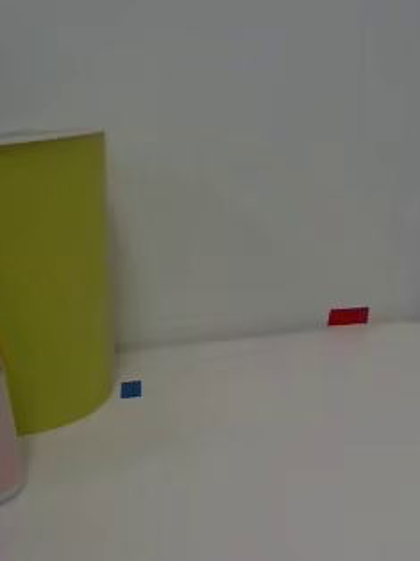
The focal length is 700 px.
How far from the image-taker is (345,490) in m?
0.453

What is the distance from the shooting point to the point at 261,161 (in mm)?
707

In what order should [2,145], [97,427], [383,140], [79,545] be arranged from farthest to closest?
[383,140], [97,427], [2,145], [79,545]

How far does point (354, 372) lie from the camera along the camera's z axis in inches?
25.41

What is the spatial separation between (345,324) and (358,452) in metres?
0.288

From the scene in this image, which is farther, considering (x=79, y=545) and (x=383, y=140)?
(x=383, y=140)

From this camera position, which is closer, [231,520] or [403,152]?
[231,520]

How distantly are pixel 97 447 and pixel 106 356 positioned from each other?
3.94 inches

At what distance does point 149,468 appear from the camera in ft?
1.621

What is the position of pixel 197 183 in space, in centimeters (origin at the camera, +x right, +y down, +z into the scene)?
(-1.2, -9.3, 70.5)

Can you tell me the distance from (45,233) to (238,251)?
258mm

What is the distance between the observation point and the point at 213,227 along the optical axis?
0.722m

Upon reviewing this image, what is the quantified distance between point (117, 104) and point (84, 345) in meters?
0.237

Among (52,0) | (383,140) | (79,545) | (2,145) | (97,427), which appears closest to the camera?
(79,545)

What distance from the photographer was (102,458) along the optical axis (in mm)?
516

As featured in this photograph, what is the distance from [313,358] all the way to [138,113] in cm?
28.6

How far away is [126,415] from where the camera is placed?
23.01 inches

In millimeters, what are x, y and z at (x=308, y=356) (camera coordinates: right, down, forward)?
(97, 76, 693)

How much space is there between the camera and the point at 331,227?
73.6 centimetres

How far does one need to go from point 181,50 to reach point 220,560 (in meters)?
0.462

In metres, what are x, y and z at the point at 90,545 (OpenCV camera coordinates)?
(-0.073, 0.161, 0.409)

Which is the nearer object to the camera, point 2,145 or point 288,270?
point 2,145

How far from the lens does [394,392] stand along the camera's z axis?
60.1cm
